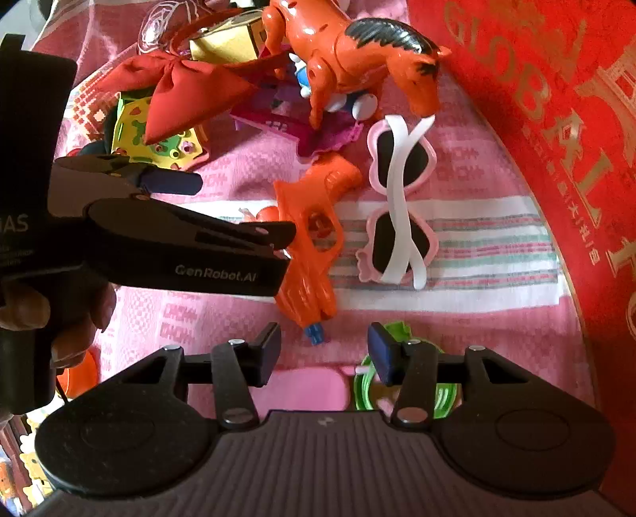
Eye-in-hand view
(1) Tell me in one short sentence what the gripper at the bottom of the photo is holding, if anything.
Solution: The gripper isn't holding anything.
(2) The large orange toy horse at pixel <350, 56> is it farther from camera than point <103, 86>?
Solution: no
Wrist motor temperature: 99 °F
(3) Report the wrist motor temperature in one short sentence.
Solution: The wrist motor temperature is 99 °F.
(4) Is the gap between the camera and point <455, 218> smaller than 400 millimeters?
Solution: yes
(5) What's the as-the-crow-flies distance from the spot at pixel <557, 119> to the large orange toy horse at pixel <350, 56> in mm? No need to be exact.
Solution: 126 millimeters
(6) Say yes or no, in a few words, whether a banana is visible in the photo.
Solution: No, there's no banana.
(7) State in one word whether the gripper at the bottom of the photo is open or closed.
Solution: Open
